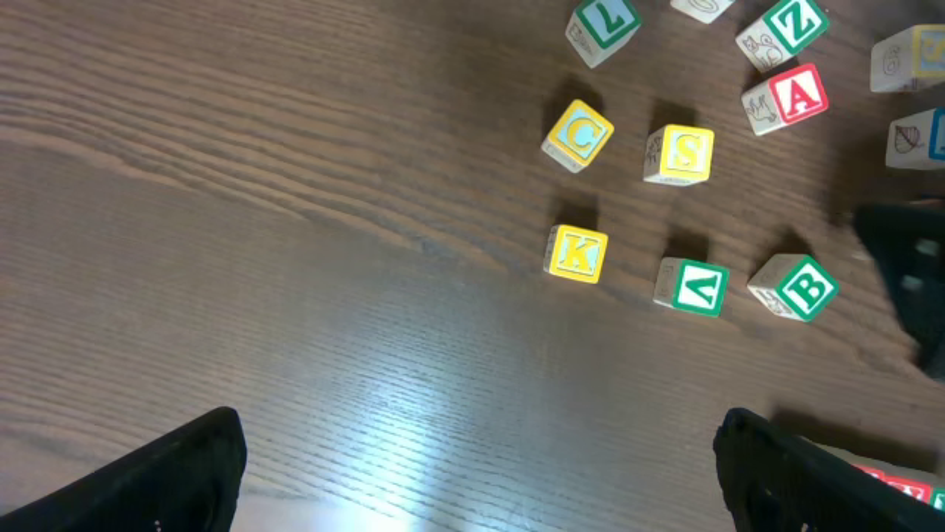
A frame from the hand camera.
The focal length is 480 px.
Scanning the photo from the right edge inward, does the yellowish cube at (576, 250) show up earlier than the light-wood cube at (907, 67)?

No.

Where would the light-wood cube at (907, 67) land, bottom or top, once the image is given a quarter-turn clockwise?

Bottom.

